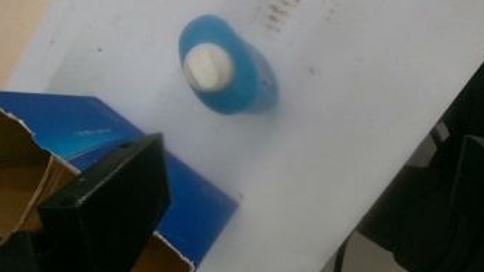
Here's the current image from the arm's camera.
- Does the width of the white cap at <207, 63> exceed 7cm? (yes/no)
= no
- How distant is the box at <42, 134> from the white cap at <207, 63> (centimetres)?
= 18.4
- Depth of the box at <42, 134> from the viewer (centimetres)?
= 27.8
